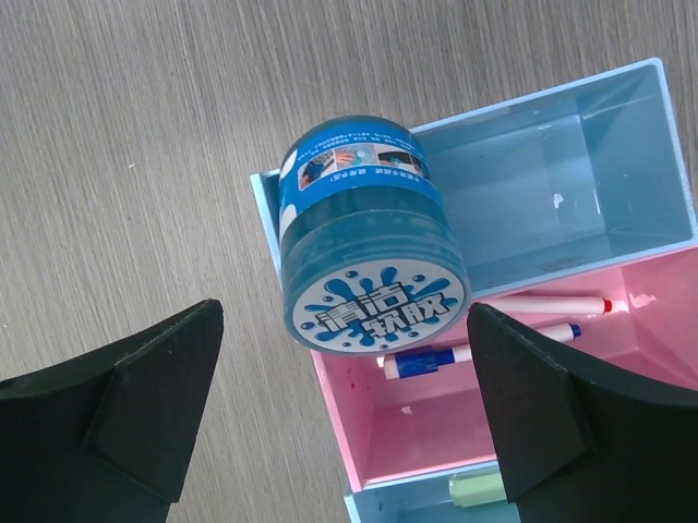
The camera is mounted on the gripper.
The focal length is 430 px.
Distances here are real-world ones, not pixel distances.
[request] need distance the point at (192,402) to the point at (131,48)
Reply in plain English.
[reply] The direct distance between the point at (192,402) and the point at (131,48) works out to 226 millimeters.
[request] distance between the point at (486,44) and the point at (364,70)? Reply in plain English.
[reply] The segment joining the point at (486,44) and the point at (364,70) has a length of 68 millimeters.
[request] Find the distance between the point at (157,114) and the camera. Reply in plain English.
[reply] Measured from the camera, the point at (157,114) is 254 millimeters away.
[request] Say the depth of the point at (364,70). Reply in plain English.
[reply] Looking through the camera, the point at (364,70) is about 240 millimeters away.
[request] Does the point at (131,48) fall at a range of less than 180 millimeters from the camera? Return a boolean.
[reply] false
